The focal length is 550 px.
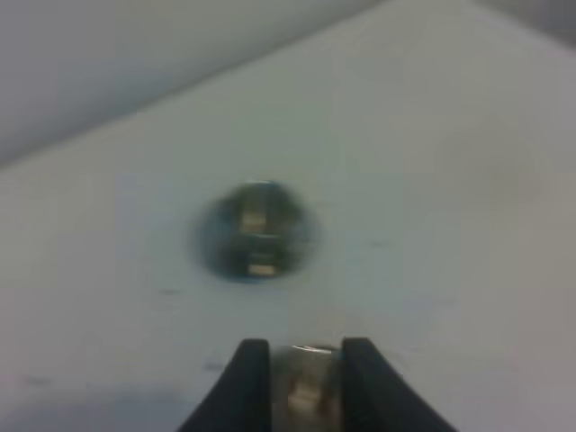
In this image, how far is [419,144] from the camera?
0.481m

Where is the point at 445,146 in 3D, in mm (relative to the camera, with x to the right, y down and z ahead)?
(138, -58, 479)

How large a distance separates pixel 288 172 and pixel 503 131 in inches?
7.84

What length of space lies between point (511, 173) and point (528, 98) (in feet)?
0.362

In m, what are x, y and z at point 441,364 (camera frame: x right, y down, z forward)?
(0.100, 0.098, 0.359)

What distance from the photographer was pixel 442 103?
1.705 feet

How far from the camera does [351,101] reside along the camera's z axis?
521 millimetres

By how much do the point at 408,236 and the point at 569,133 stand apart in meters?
0.195

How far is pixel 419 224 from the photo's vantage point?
422mm

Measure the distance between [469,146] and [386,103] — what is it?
0.288 feet

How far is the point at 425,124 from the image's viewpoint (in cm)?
49.9

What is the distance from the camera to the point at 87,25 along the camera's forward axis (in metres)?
0.437

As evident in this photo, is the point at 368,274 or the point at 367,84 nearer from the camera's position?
the point at 368,274

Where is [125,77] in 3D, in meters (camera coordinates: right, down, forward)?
(-0.145, -0.121, 0.494)

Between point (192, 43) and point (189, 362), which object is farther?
point (192, 43)

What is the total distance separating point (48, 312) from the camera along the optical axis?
37.5cm

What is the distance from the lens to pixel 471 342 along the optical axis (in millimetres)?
368

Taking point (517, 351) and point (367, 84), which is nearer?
point (517, 351)

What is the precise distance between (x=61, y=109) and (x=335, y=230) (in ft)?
0.847

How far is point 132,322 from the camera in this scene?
368 millimetres

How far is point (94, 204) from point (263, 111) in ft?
0.567
